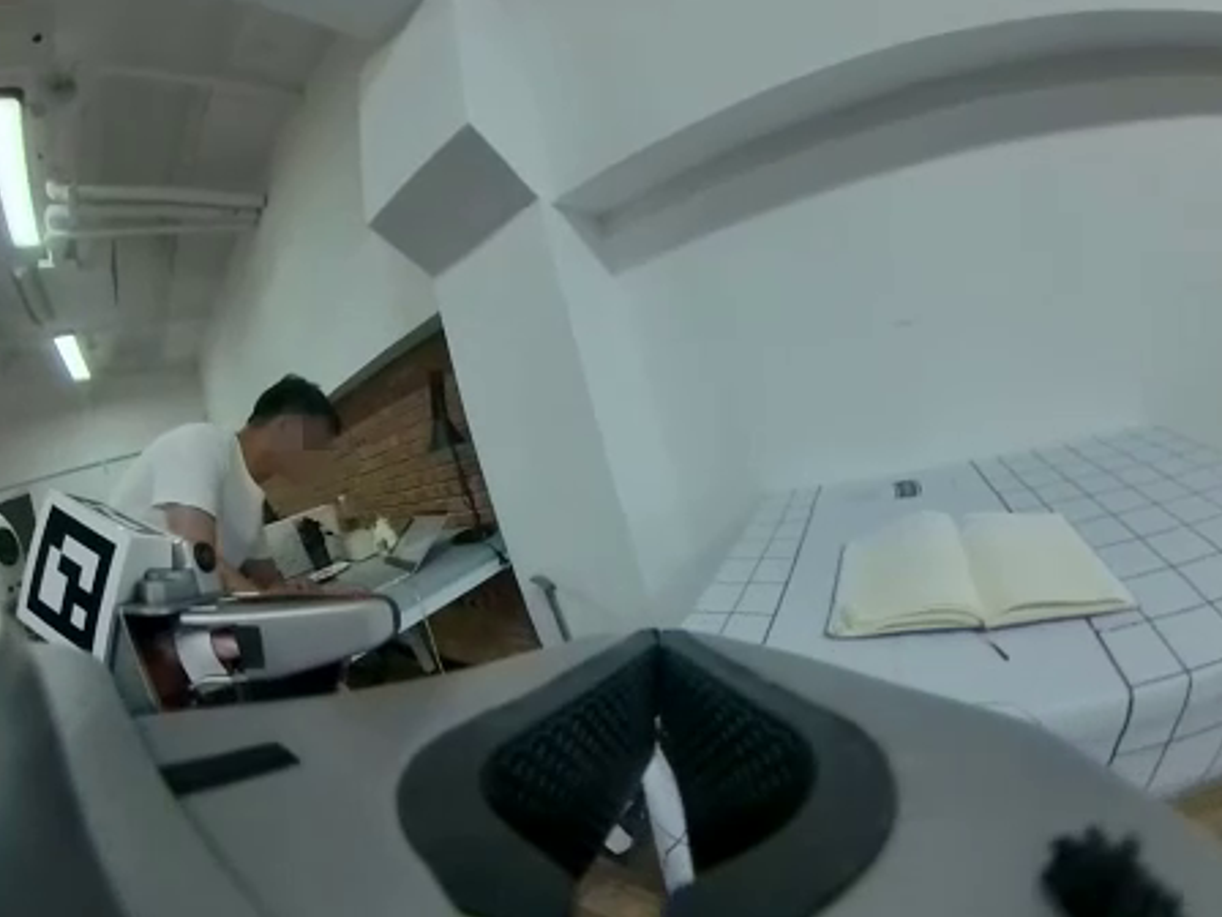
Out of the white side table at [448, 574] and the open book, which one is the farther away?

the white side table

